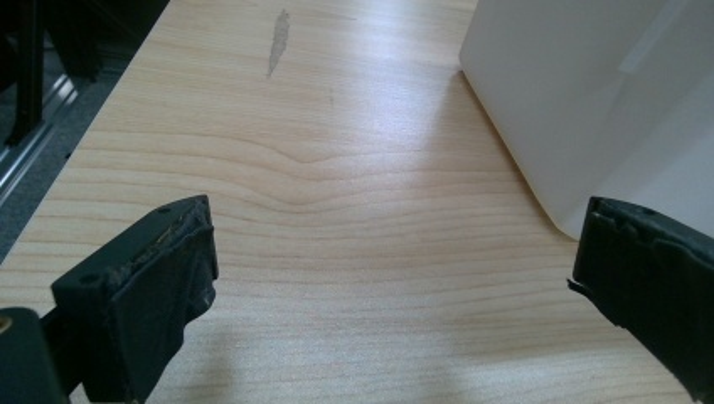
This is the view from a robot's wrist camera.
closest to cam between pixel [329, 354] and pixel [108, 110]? pixel [329, 354]
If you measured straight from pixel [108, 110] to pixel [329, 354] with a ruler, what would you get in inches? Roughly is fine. 6 inches
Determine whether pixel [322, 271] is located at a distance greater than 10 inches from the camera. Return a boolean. false
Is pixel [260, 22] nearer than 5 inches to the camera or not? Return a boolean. false
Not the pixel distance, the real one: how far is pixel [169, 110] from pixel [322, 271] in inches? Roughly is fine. 4 inches
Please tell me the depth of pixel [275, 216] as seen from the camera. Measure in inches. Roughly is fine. 6 inches
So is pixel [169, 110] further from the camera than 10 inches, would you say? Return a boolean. false
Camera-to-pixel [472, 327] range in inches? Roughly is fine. 5 inches
